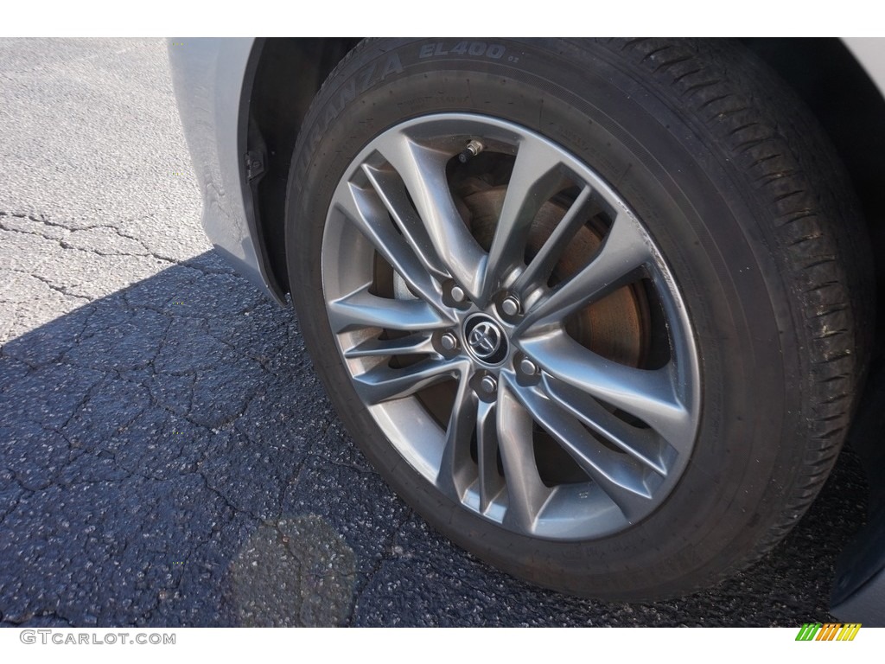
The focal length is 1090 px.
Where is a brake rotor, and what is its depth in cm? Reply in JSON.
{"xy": [597, 318], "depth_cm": 112.2}
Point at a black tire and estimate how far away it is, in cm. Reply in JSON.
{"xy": [710, 238], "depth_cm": 93.3}
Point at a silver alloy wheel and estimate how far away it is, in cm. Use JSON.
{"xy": [506, 329], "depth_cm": 110.7}
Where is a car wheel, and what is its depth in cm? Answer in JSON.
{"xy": [579, 301], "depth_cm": 104.8}
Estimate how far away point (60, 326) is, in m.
1.639
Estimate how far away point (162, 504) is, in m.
1.325
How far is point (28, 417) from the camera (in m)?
1.456
